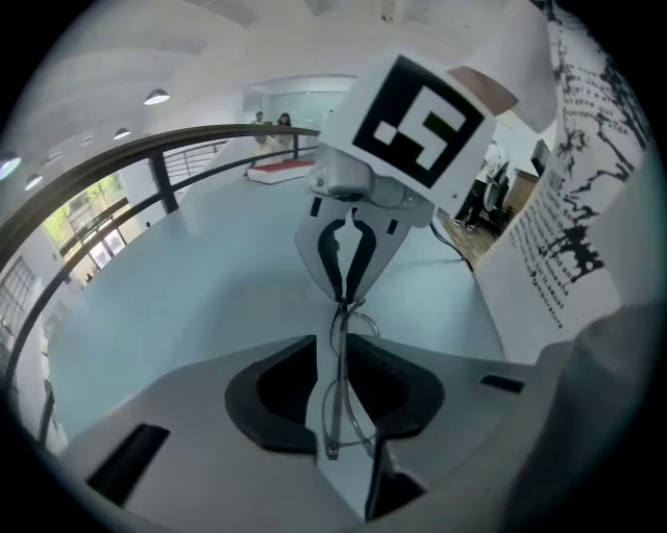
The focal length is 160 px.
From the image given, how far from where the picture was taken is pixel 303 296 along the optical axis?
0.188 meters

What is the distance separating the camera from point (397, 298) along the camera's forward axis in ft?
0.636

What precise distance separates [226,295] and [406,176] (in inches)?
8.72

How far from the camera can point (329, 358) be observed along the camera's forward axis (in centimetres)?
13.6

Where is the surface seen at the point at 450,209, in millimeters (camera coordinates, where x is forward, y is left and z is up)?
(73, -67, 29)

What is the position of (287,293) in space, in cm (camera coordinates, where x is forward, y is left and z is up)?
(18.9, 5.5, -4.1)

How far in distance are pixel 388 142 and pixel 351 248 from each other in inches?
8.25

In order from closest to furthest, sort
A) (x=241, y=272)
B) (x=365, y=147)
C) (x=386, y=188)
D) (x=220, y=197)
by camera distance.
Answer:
(x=365, y=147)
(x=386, y=188)
(x=241, y=272)
(x=220, y=197)

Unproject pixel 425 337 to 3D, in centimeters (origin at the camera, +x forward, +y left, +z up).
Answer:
(15.2, -10.7, -8.8)

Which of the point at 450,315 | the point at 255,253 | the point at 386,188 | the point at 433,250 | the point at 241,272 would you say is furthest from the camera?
the point at 433,250

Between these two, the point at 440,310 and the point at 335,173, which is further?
the point at 440,310

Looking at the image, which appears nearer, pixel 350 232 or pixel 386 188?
pixel 386 188

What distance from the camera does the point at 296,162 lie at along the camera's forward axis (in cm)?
66.8

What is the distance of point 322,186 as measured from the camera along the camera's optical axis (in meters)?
0.102

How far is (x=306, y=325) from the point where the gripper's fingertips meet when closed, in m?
0.062

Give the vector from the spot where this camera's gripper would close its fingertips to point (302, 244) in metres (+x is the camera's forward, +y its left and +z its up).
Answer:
(0.028, 0.034, 0.068)

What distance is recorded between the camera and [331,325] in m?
0.161

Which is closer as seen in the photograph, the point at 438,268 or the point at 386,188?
the point at 386,188

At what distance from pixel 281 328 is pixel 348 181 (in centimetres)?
15.0

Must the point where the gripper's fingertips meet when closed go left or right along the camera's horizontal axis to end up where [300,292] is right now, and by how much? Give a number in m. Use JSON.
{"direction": "left", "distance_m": 0.047}

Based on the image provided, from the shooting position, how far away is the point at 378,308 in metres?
0.181

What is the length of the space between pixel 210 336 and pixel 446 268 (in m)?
0.364

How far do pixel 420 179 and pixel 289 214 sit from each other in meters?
0.322

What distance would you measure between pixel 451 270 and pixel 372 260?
207 mm

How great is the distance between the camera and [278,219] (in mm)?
333

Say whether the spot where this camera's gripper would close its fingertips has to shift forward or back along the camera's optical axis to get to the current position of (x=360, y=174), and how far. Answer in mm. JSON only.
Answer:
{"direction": "back", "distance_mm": 33}

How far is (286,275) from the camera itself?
211mm
